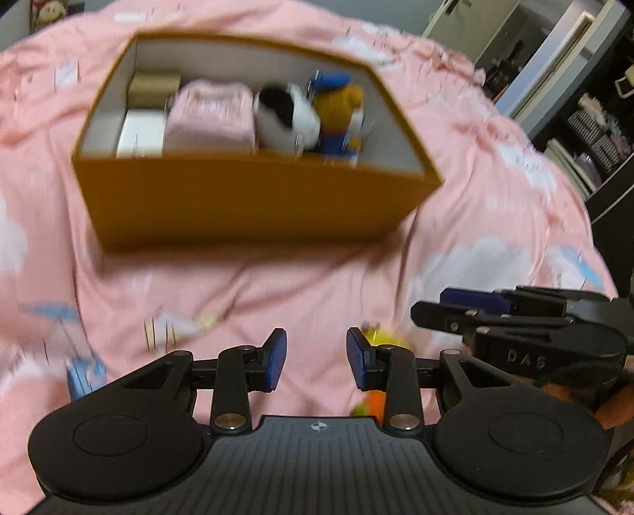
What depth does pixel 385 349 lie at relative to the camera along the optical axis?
10.7 cm

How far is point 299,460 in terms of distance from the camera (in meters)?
0.050

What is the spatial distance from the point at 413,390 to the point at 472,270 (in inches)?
9.56

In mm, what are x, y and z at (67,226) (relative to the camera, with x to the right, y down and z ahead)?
(-200, -30, 171)

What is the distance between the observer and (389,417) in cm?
6.2

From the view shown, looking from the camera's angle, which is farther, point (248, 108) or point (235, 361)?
point (248, 108)

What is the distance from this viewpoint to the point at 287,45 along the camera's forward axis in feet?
0.918

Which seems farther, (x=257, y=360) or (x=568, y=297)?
(x=568, y=297)

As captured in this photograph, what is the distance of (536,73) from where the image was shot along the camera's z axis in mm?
2039

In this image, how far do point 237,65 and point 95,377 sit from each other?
0.352m

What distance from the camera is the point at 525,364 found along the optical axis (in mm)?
110

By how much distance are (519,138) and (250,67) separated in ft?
2.418

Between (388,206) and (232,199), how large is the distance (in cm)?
14.1

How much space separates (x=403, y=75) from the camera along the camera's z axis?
66.3 cm

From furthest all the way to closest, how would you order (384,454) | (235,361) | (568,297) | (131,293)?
(131,293) > (568,297) > (235,361) > (384,454)

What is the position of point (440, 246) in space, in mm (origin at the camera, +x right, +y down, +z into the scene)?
(126, -19, 289)

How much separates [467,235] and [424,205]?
0.188ft

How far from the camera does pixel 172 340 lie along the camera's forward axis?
0.196 m

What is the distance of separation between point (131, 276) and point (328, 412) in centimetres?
20.0

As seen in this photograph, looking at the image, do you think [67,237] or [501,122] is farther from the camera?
[501,122]

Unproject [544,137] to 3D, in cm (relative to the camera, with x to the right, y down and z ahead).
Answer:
(169.7, -95.4, 158.1)

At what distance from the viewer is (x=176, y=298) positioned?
0.211 metres

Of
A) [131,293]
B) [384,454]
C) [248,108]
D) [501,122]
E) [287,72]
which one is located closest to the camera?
[384,454]
